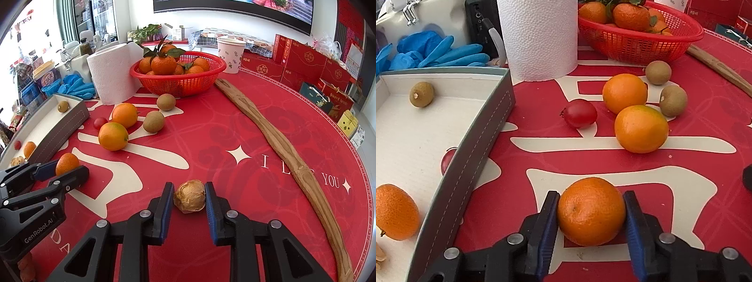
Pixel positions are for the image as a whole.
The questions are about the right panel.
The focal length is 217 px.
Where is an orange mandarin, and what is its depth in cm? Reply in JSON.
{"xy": [591, 211], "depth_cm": 9.6}
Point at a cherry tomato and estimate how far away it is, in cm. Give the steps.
Position in the image: (580, 113)
Opposite edges: (566, 122), (593, 104)
Span in the image = sqrt((593 - 566)**2 + (122 - 104)**2) = 32 px
Physical span ~ 2.4 cm
Depth = focal length * physical span / span in the image = 217 * 2.4 / 32 = 16.3 cm
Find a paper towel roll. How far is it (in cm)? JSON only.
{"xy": [539, 25], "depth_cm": 16.3}
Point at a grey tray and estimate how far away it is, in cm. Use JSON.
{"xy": [483, 128], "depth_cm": 13.0}
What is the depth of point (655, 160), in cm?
15.1
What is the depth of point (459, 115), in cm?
16.8
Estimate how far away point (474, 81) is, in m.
0.167
